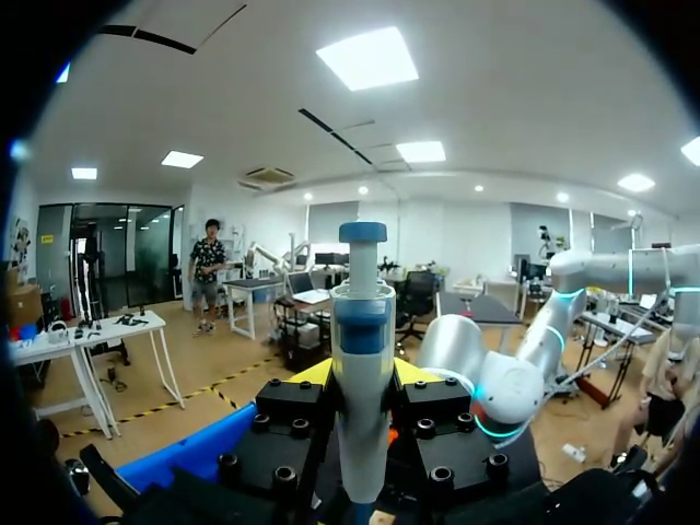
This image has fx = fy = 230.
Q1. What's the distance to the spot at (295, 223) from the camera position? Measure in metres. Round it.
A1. 6.20

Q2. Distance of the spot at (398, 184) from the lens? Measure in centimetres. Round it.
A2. 422

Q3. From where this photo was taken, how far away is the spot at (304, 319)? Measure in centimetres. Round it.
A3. 293

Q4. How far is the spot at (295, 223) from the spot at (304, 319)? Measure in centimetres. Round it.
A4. 398

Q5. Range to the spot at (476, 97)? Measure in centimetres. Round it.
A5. 141

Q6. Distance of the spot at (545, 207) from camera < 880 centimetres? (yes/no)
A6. yes

